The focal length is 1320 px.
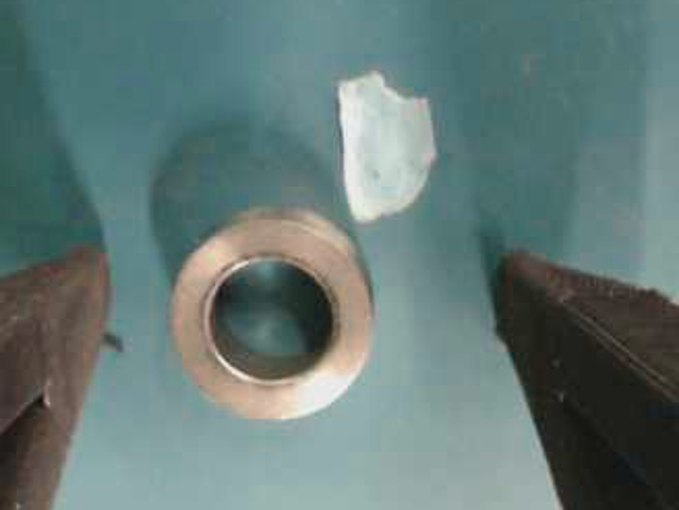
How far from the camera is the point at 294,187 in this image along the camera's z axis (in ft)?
0.52

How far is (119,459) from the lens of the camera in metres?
0.17

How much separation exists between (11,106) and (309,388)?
0.05 meters

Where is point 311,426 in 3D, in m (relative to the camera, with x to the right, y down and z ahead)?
(-0.003, 0.021, 0.165)

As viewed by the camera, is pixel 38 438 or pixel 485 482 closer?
pixel 38 438

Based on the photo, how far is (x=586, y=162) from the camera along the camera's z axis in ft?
0.51

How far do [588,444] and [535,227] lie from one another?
0.093 feet

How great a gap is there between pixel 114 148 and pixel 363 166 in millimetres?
30

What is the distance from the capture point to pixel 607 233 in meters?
0.16

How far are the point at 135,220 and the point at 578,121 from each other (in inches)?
2.13

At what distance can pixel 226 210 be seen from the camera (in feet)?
0.52

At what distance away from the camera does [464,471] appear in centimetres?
16.6

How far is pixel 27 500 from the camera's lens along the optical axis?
0.14 m

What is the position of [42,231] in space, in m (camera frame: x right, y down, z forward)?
(-0.036, -0.003, 0.159)

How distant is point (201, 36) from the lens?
15.4cm

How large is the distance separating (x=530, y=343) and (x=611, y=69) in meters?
0.03

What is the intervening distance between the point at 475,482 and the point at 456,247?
3.0 cm

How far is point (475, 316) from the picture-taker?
0.528ft

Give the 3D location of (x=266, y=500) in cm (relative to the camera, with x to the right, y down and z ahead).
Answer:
(-0.9, 3.1, 16.7)

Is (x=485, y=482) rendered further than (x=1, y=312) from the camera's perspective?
Yes

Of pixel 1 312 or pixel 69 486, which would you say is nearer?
pixel 1 312
